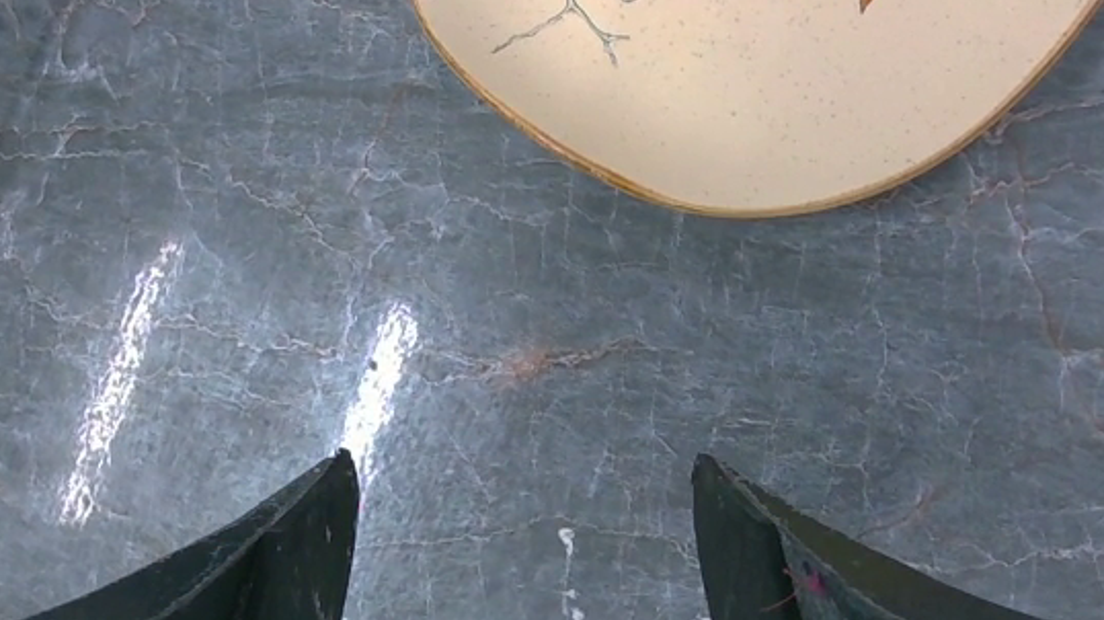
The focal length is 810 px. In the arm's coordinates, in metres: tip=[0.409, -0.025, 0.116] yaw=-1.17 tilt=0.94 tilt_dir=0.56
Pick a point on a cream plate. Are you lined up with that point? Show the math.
Cream plate: pixel (764, 42)
Going straight down, the gripper lands at: (598, 457)
Error right in the image ~ 0.053 m
Error up in the image ~ 0.119 m
Image right, in the arm's axes = (cos(yaw), sin(yaw)) = (cos(-1.17), sin(-1.17)) = (0.390, -0.921)
Image up, in the arm's axes = (-sin(yaw), cos(yaw)) = (0.921, 0.390)
Move = error right * image right + error up * image up = 0.053 * (0.390, -0.921) + 0.119 * (0.921, 0.390) = (0.130, -0.002) m
New position = tip + move = (0.409, -0.025) + (0.130, -0.002) = (0.539, -0.027) m
Distance to move = sqrt(0.130**2 + (-0.002)**2) = 0.130 m
Lined up (within 0.02 m)? 0.130 >= 0.02, so no
